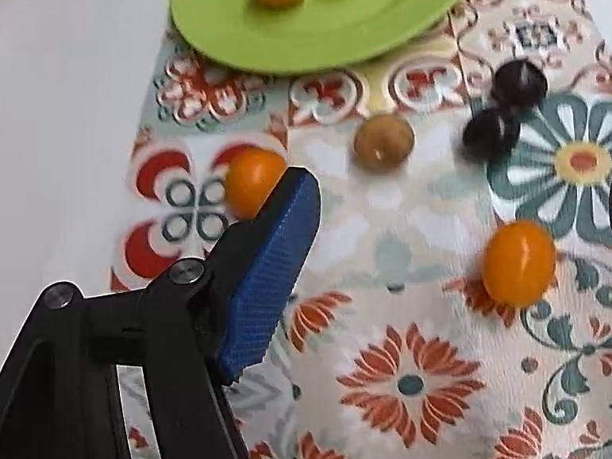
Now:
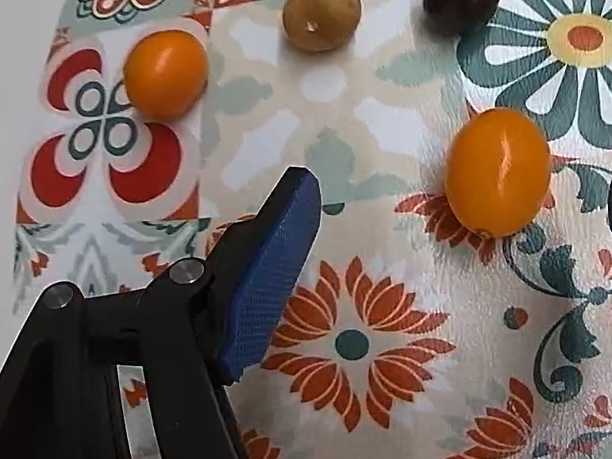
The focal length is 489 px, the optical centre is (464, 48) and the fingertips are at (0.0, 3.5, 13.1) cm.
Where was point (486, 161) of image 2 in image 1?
[511, 257]
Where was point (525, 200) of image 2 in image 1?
[538, 281]
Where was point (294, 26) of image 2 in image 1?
[364, 153]
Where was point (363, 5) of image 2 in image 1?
[415, 137]
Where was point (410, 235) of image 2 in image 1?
[453, 307]
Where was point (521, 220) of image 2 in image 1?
[535, 295]
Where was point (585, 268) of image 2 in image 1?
[580, 330]
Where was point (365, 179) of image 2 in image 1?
[419, 267]
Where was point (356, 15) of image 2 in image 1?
[410, 145]
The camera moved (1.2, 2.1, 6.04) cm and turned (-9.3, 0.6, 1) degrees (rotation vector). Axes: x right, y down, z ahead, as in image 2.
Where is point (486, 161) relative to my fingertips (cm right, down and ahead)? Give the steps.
In image 1: (511, 257)
Lens distortion: too large to triangulate
Estimated depth ≈ 13.0 cm
Right of the camera = (x - centre x) × depth / focal length = (486 - 464) × 13.0 / 489 = 0.6 cm
Down from the camera = (y - centre y) × depth / focal length = (161 - 48) × 13.0 / 489 = 3.0 cm
Offset = (right, down, depth) - fingertips = (0.6, 3.0, 13.0) - (0.0, 3.5, 13.1) = (0.6, -0.5, -0.1) cm
Would closing now pinch that exact spot? yes
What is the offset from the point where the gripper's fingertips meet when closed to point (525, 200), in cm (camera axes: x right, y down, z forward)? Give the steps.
In image 1: (538, 281)
Lens distortion: too large to triangulate
Estimated depth ≈ 13.1 cm
Right of the camera = (x - centre x) × depth / focal length = (525 - 464) × 13.1 / 489 = 1.6 cm
Down from the camera = (y - centre y) × depth / focal length = (200 - 48) × 13.1 / 489 = 4.1 cm
Offset = (right, down, depth) - fingertips = (1.6, 4.1, 13.1) - (0.0, 3.5, 13.1) = (1.6, 0.6, 0.0) cm
Would closing now pinch that exact spot? yes
